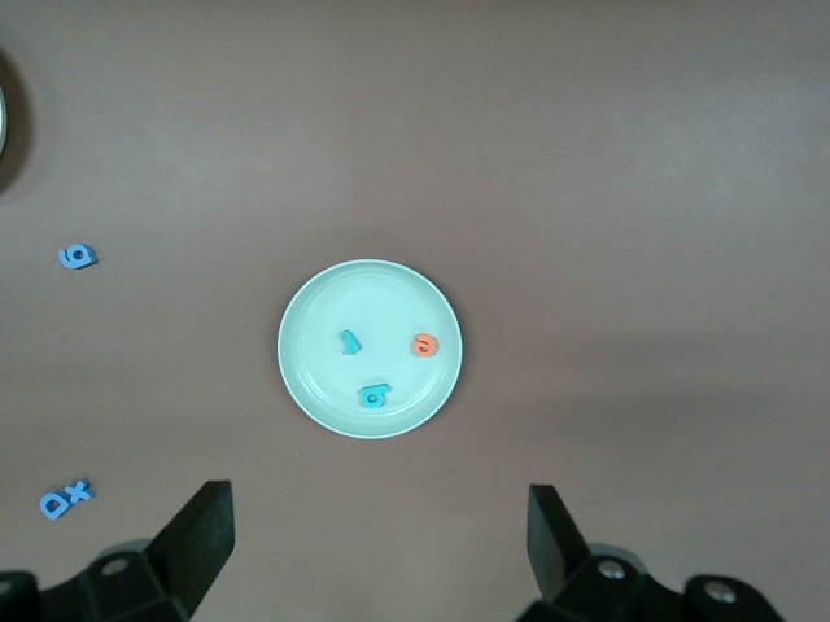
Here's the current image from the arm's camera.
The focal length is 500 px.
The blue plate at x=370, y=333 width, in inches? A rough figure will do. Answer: Roughly 8 inches.
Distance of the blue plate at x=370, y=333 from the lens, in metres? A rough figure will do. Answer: Roughly 0.56 metres.
